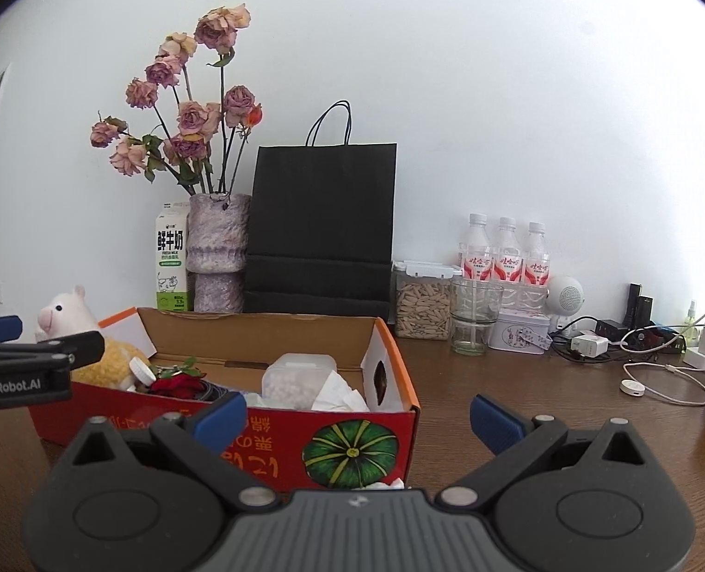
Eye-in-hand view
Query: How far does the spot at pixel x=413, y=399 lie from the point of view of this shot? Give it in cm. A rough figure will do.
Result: 20 centimeters
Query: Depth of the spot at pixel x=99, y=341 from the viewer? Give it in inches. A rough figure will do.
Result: 7 inches
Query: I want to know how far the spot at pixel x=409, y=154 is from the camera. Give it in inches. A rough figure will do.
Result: 25 inches
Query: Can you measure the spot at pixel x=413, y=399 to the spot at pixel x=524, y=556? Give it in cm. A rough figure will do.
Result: 17 centimeters
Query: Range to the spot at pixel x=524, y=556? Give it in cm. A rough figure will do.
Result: 3 centimeters
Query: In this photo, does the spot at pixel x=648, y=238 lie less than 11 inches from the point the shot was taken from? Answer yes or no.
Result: No
